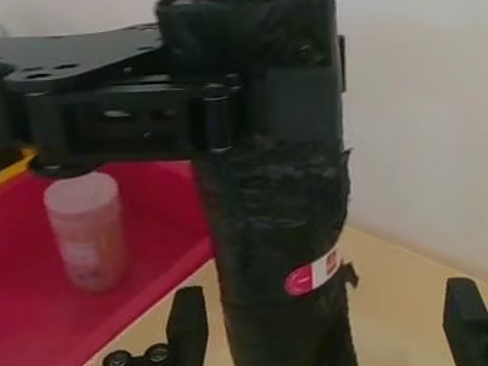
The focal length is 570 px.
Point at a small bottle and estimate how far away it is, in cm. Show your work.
Pixel: (83, 205)
Edges: (58, 241), (121, 226)
Span in the image = √((121 − 58)² + (241 − 226)²) = 65 px
Physical span ≈ 4.4 cm
Depth = focal length × physical span / span in the image = 570 × 4.4 / 65 = 38.6 cm
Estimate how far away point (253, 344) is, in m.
0.189
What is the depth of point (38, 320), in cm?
40.5
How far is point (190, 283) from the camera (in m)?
0.343
